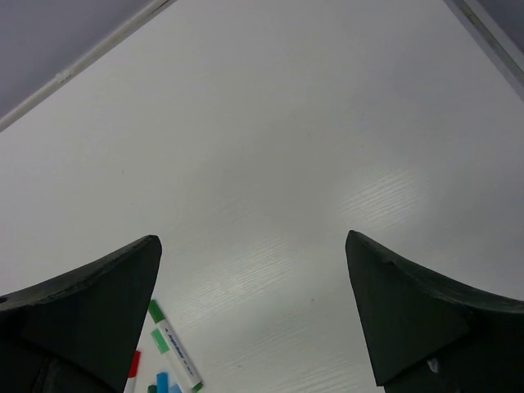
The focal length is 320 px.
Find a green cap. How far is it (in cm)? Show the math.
Pixel: (162, 347)
Endpoints: (154, 329), (165, 352)
Span in the image = sqrt((165 - 154)^2 + (352 - 329)^2) = 25 px
Physical span: about 3.1 cm
Distance from the camera = focal length * physical span / span in the image = 320 * 3.1 / 25 = 39.7 cm
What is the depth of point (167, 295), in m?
0.40
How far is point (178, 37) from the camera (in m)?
0.46
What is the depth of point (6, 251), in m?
0.49
